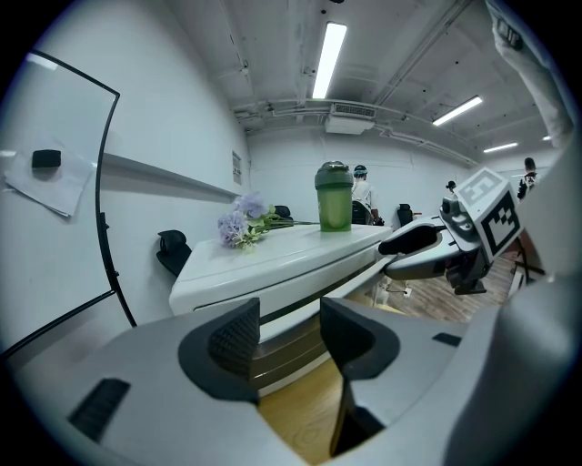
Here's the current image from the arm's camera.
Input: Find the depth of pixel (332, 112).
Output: 2.051m
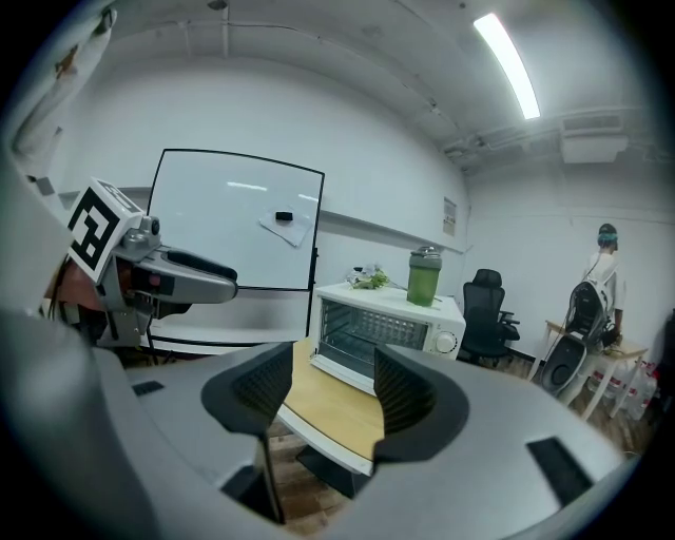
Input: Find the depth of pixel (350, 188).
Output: 1.379m
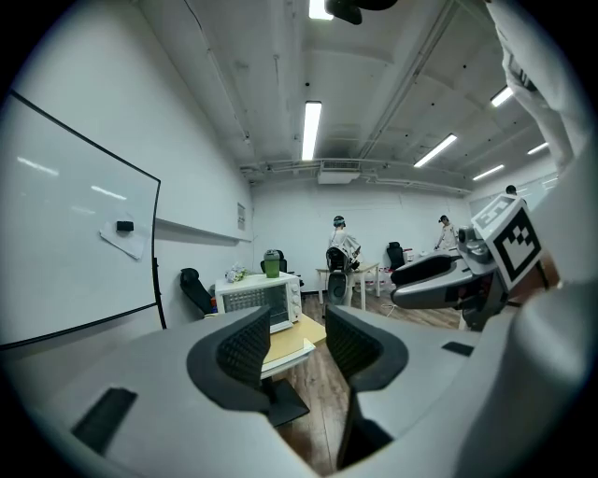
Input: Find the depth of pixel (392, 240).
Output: 3.561m
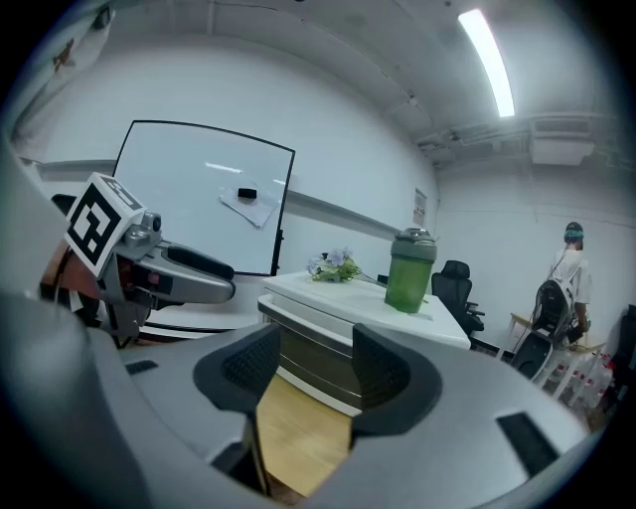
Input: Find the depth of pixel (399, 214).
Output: 1.830m
